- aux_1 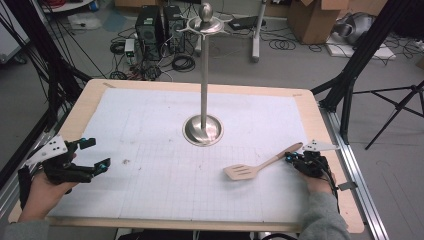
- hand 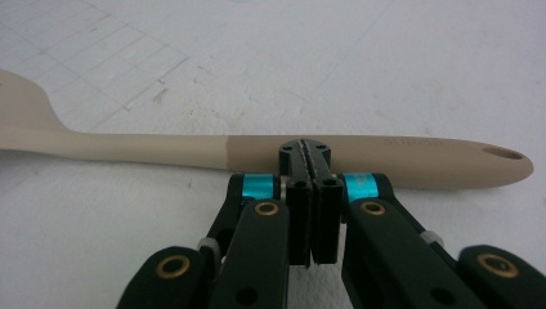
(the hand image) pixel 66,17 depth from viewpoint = 18.5 centimetres.
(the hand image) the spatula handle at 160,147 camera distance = 10.5 centimetres.
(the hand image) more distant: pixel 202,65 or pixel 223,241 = Pixel 202,65.
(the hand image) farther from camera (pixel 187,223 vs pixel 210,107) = Pixel 210,107.
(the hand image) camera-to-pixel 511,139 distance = 12.4 centimetres.
